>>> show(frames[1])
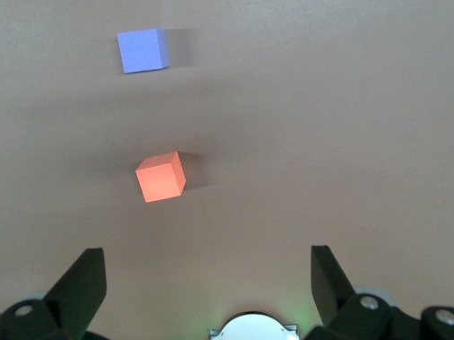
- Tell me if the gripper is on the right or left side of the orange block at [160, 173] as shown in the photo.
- right
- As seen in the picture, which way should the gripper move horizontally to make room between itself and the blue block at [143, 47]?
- right
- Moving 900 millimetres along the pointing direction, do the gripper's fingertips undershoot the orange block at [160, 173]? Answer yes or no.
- no
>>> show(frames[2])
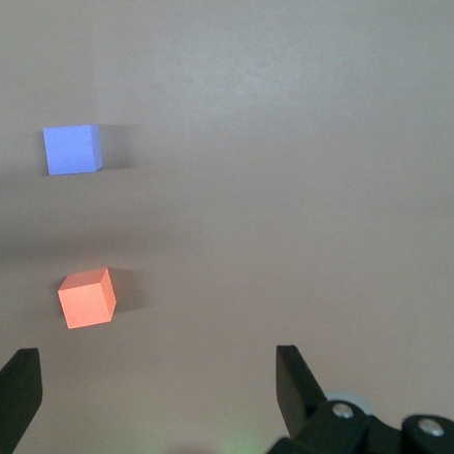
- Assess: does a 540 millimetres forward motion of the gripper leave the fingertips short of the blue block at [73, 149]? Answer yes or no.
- no
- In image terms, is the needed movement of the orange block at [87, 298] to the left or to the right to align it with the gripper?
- right
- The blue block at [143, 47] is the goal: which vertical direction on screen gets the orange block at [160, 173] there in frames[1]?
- up
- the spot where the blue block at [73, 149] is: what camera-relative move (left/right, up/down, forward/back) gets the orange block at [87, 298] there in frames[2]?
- left 4 millimetres; up 200 millimetres; back 52 millimetres
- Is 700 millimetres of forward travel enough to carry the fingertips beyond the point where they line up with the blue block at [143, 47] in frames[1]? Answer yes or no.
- yes
